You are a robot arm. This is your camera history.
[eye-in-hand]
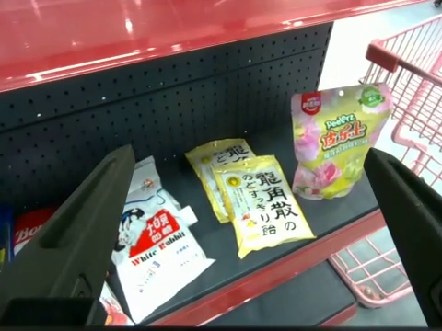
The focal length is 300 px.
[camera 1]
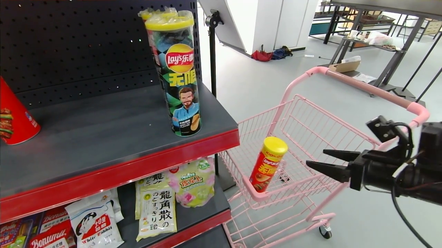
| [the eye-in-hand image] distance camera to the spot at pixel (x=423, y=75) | 476mm |
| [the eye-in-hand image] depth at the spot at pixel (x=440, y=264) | 80mm |
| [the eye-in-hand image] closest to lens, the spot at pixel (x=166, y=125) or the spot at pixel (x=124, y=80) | The spot at pixel (x=124, y=80) |
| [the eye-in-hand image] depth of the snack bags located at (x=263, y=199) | 529mm |
